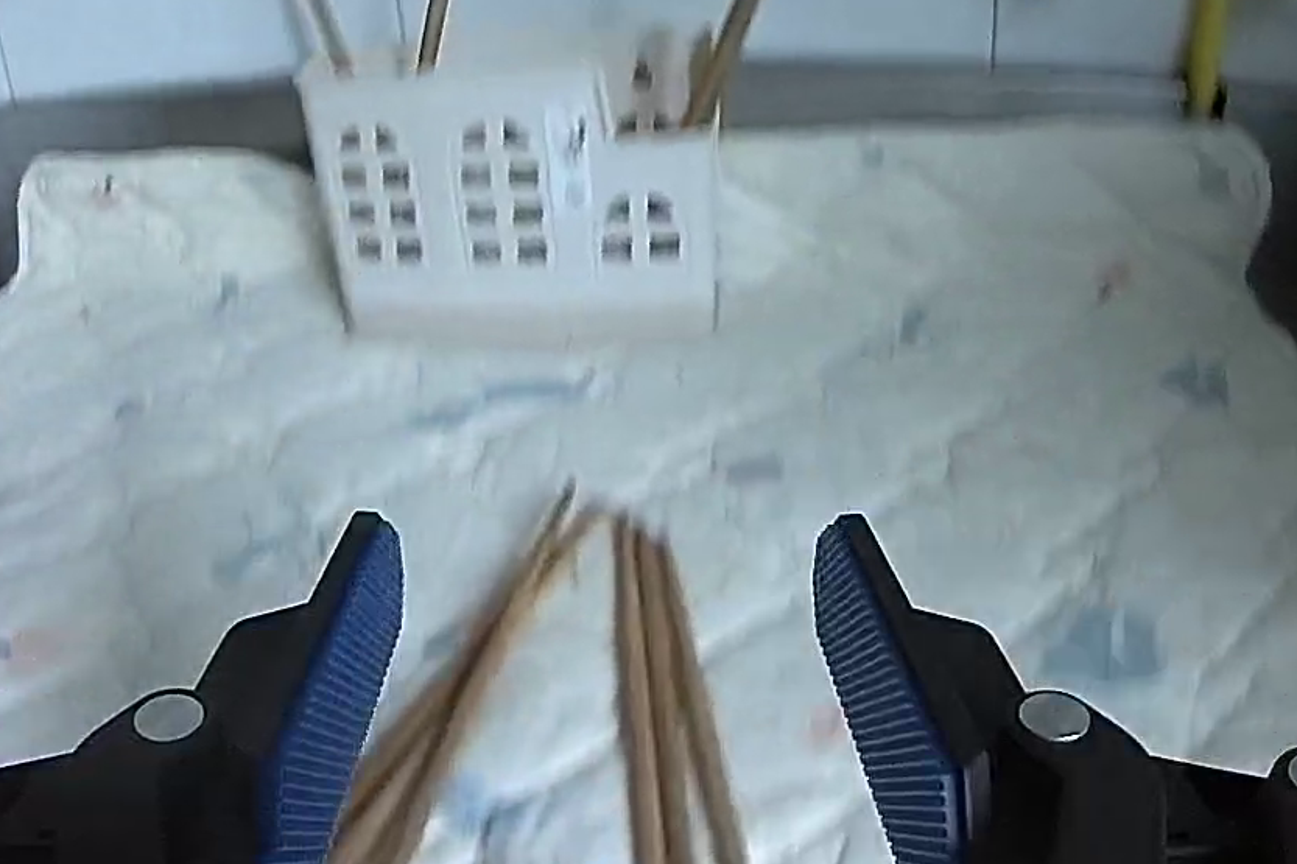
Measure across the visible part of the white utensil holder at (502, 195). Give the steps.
Actual size ≈ 19.1 cm
Edges: (323, 209), (717, 179)
Size in the image = √((717 - 323)² + (209 - 179)²) = 395 px
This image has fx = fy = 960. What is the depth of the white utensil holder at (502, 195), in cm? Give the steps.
Distance from the camera = focal length × actual size / size in the image = 960 × 19.1 / 395 = 46.4 cm
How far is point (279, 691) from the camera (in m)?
0.080
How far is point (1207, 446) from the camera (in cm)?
35.2
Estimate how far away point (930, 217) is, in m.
0.484
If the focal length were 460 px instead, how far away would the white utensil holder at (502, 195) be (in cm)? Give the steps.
Distance from the camera = focal length × actual size / size in the image = 460 × 19.1 / 395 = 22.2 cm
